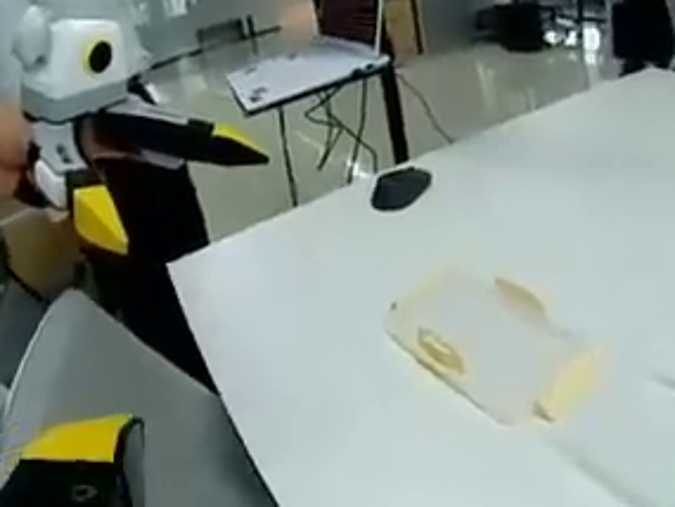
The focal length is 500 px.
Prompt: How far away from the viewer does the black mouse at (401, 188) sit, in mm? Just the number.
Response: 686

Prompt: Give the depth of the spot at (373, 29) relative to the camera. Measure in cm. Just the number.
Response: 79.7

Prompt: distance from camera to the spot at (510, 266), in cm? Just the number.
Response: 51.0

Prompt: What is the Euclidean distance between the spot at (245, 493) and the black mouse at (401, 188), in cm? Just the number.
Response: 46.1

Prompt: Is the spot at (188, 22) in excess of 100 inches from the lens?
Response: yes

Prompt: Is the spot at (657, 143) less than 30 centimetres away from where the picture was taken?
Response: no

